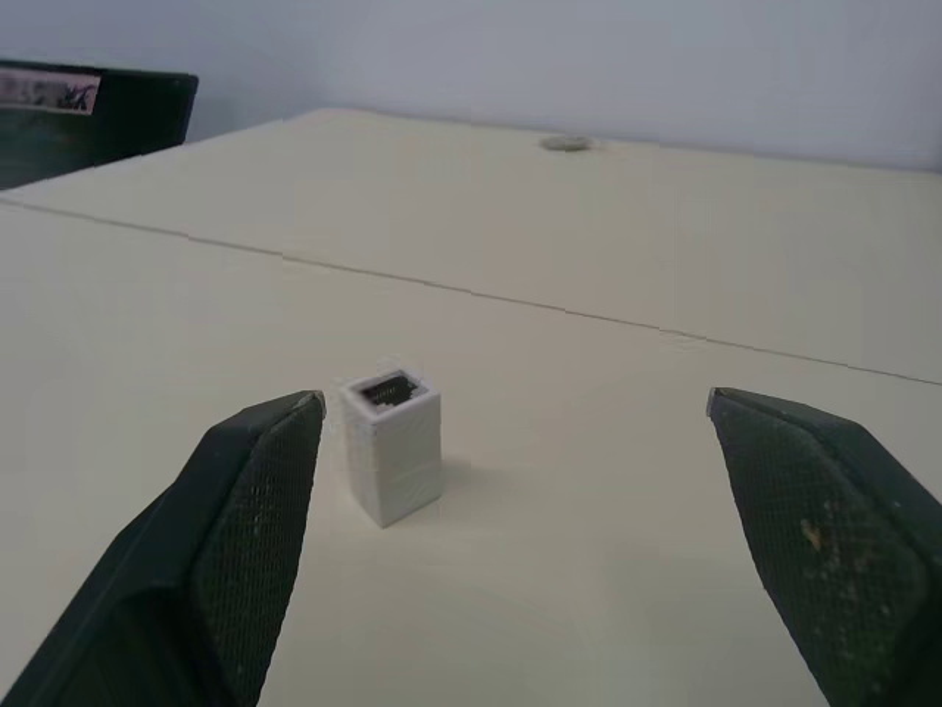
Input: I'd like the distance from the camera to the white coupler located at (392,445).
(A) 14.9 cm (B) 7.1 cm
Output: A
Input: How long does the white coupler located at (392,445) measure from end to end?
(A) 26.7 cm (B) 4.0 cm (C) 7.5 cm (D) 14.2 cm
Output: B
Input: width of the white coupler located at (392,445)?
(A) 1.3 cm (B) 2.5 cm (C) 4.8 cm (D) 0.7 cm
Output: B
